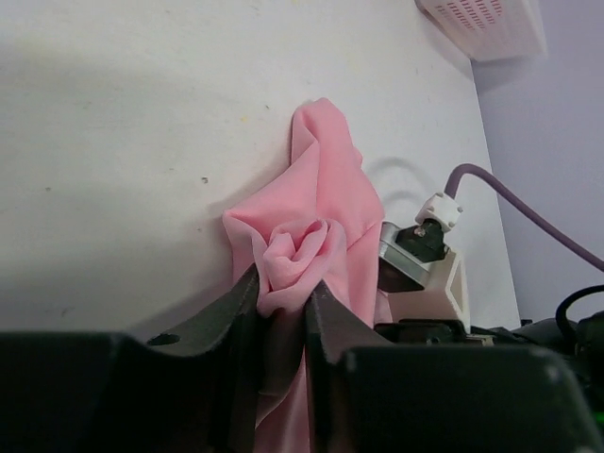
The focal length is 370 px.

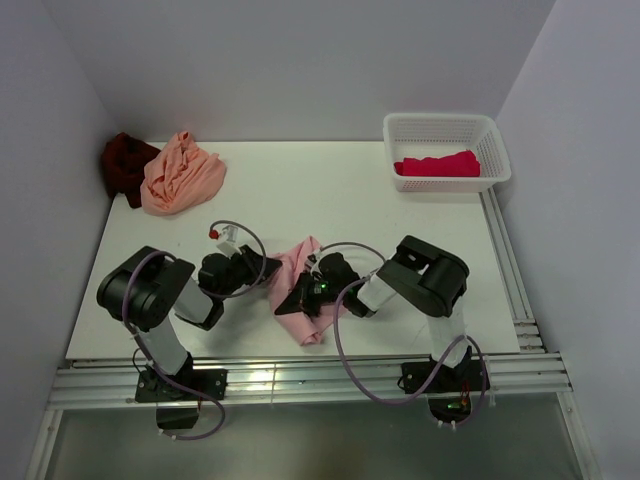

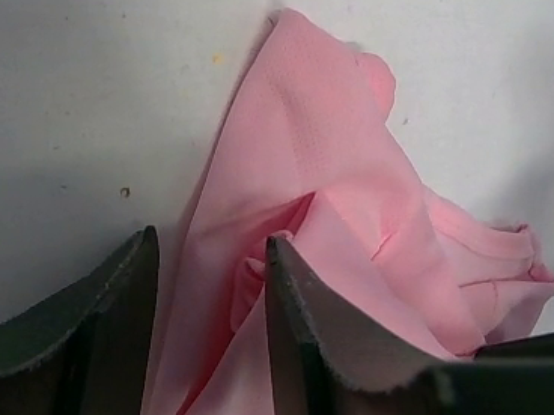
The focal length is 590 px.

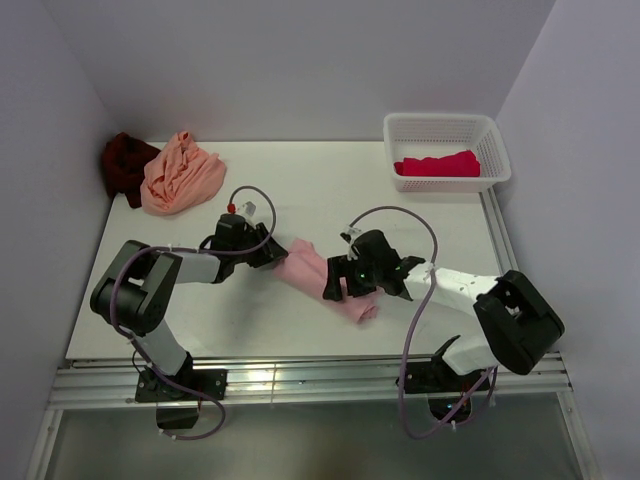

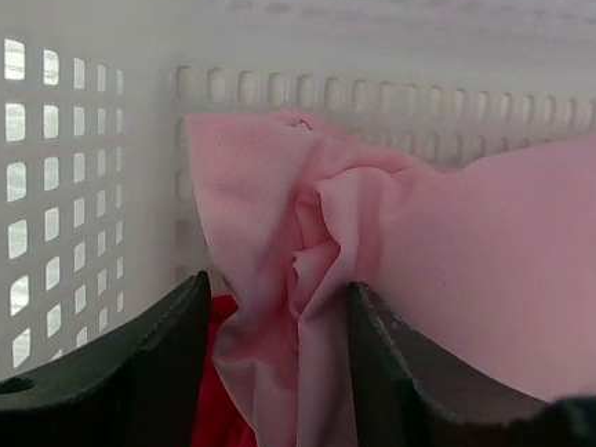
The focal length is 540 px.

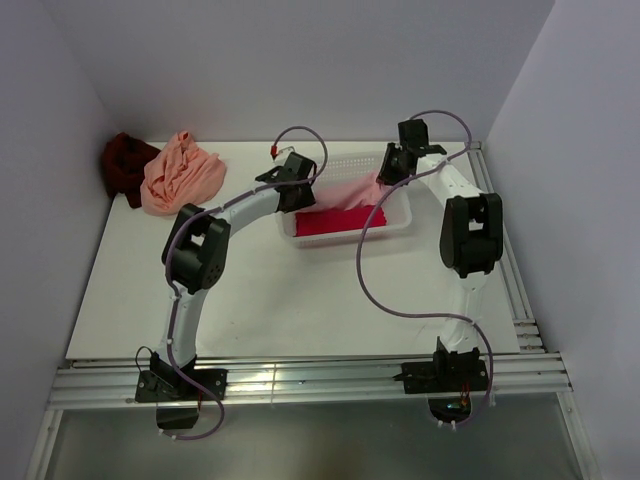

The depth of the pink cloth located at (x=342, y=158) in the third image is 7.6 inches.
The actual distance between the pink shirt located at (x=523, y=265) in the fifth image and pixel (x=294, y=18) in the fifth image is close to 4.2 inches.
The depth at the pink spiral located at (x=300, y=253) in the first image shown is 5.4 inches.
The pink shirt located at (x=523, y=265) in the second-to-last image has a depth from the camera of 6.6 inches.
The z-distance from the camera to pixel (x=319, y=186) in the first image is 8.0 inches.
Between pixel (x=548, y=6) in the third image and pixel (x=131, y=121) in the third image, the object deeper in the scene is pixel (x=548, y=6) in the third image.
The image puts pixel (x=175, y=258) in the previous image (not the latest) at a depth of 7.1 inches.
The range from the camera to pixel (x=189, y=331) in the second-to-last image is 4.8 inches.
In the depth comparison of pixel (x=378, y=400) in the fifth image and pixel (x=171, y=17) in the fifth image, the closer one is pixel (x=378, y=400) in the fifth image.
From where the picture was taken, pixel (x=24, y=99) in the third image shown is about 4.7 inches away.
